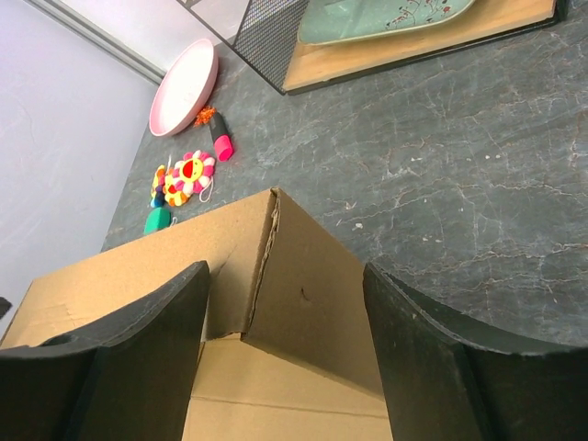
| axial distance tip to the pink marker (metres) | 0.336 |
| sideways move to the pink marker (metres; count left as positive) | 0.096 |
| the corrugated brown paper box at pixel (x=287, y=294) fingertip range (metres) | 0.015 |
